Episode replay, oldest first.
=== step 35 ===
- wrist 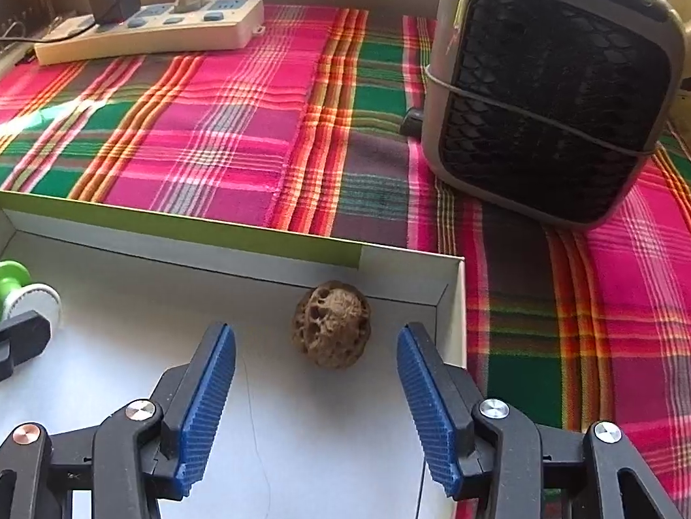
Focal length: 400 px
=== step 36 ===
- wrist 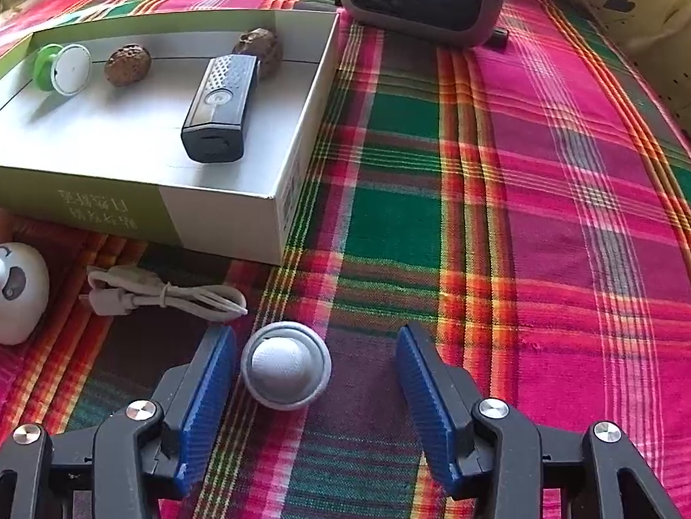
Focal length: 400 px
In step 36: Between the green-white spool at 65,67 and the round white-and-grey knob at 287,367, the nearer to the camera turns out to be the round white-and-grey knob.
